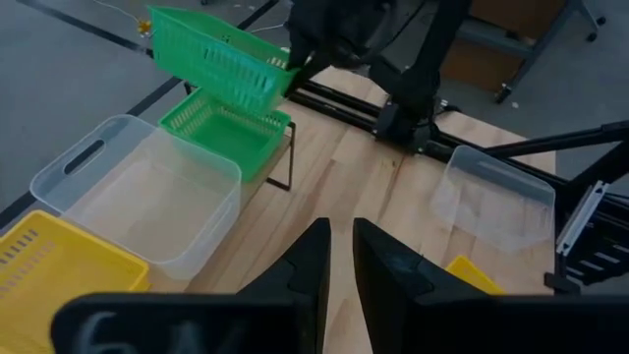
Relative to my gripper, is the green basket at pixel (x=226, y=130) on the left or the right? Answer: The answer is left.
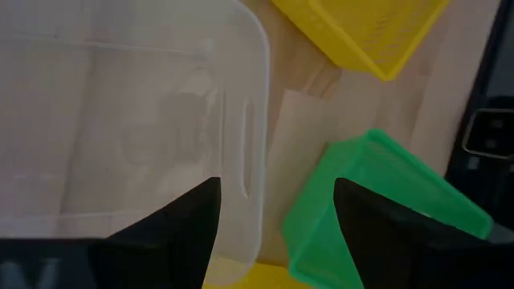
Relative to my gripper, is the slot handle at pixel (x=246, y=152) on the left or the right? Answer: The answer is left.
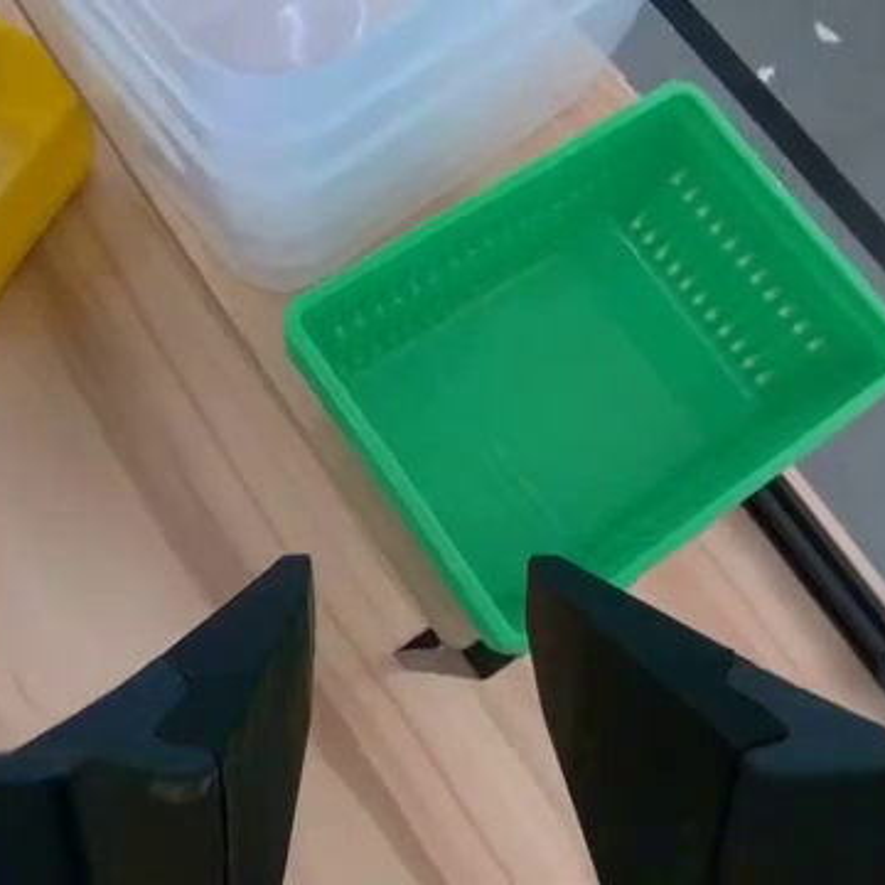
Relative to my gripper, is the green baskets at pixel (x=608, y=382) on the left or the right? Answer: The answer is right.
